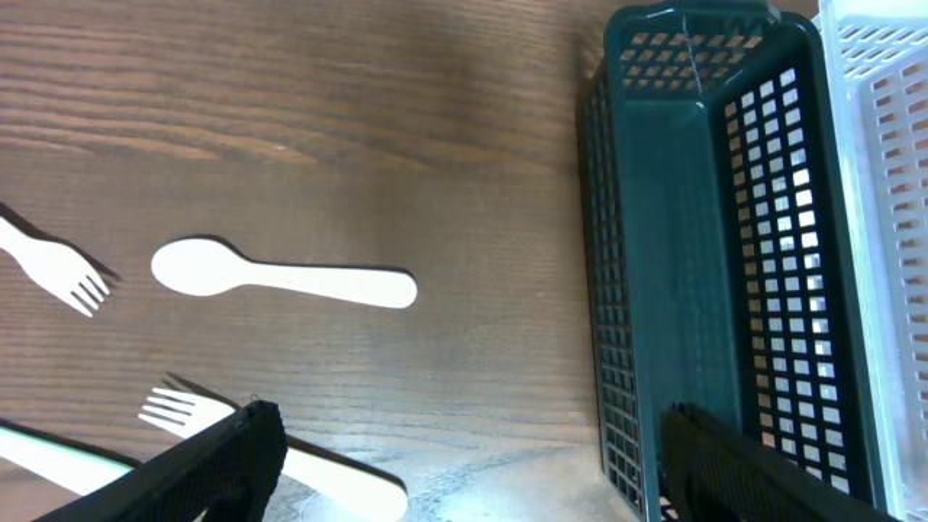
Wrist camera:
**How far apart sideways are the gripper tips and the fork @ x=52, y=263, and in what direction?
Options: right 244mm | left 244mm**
left 244mm

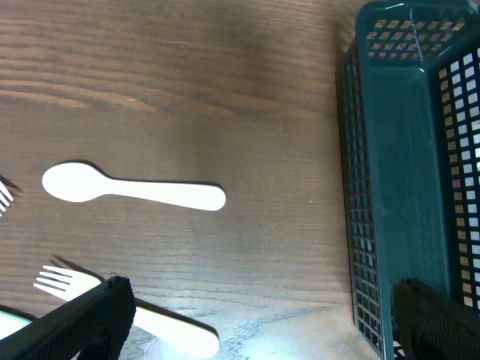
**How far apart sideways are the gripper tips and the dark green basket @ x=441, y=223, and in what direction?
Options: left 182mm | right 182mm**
right 182mm

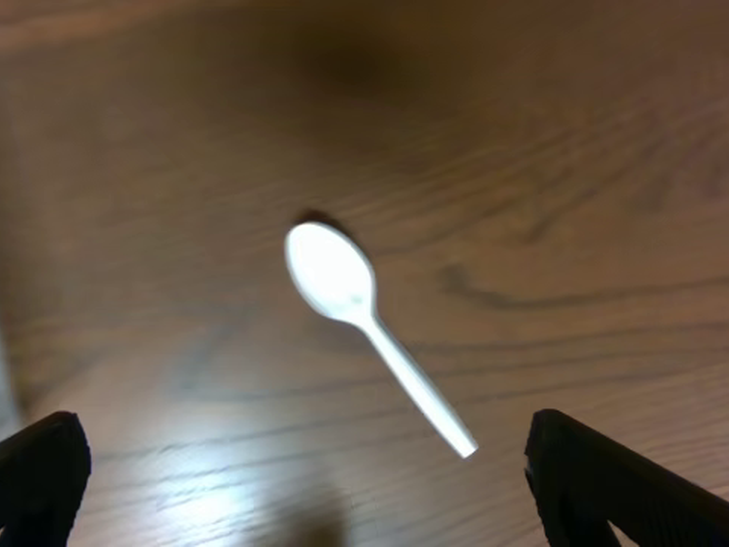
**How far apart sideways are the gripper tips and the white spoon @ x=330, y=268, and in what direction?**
Right 18mm.

